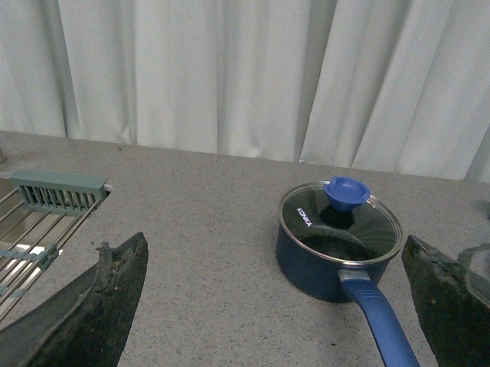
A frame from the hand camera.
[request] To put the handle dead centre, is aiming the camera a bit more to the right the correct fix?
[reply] yes
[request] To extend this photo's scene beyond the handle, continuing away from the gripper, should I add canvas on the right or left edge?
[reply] right
